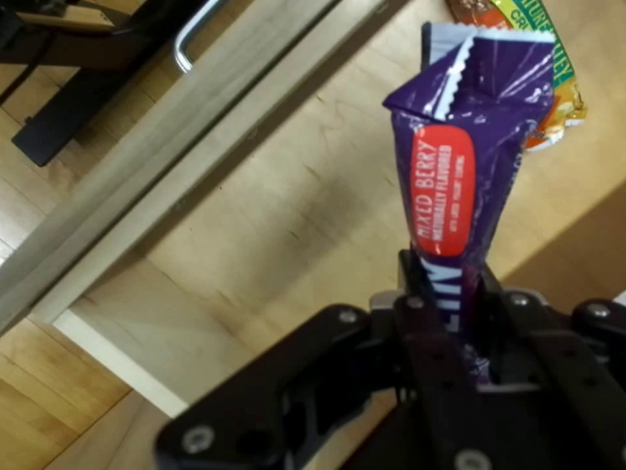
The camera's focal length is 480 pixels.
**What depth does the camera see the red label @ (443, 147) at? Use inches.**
4.7in

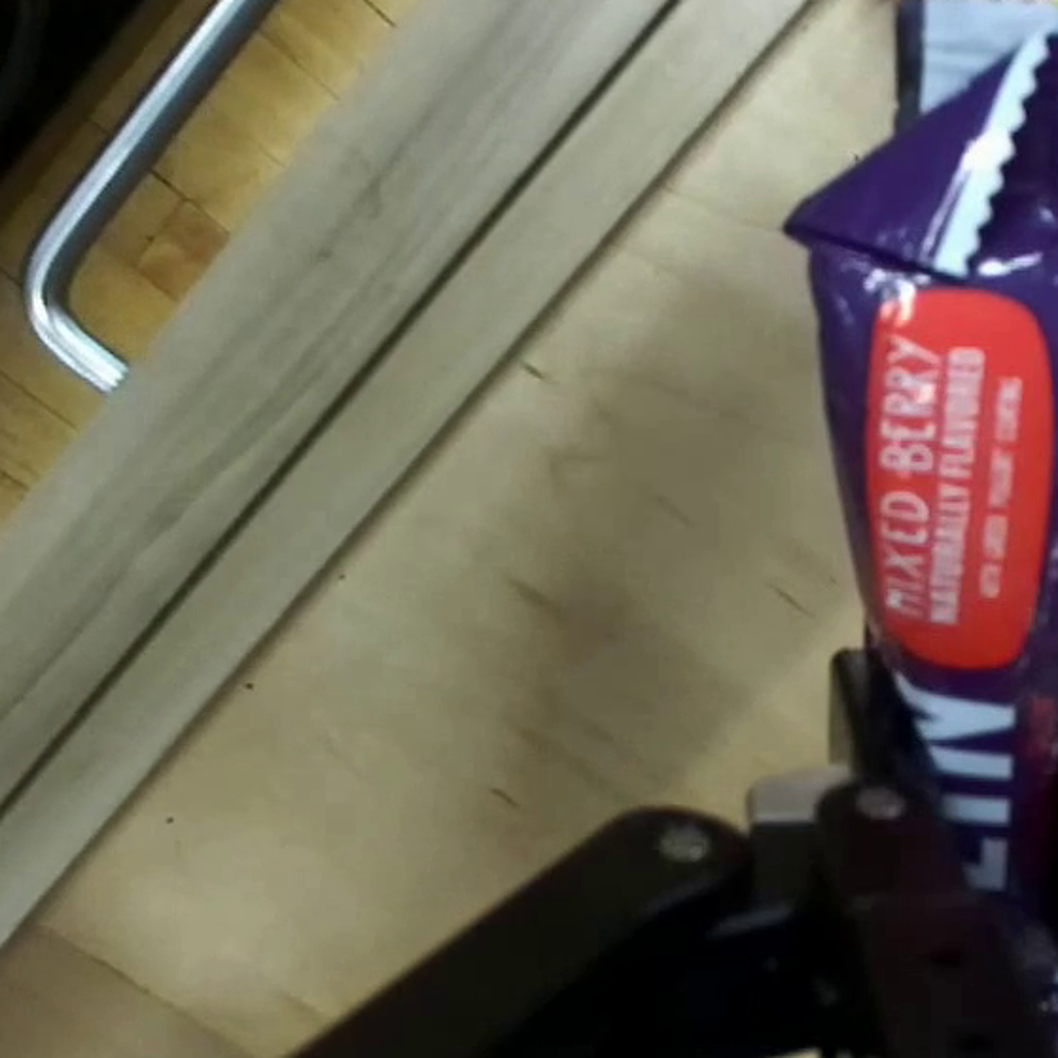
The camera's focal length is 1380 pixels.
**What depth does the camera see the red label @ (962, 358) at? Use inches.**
4.7in

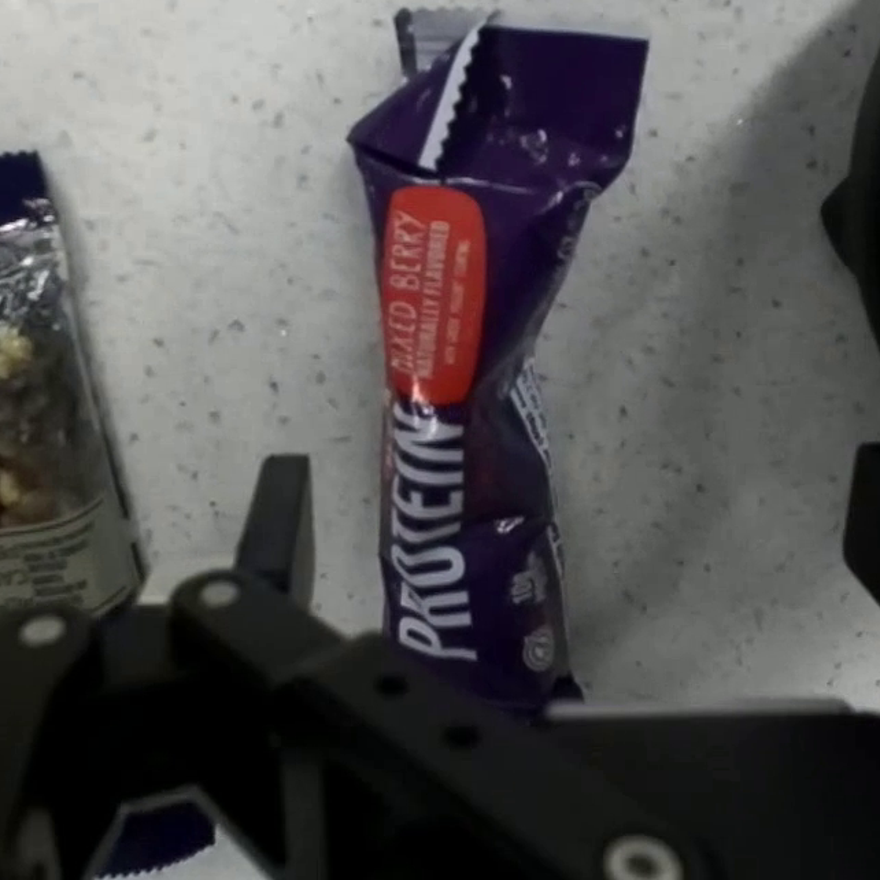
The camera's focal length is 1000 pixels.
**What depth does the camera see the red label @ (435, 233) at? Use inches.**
6.5in

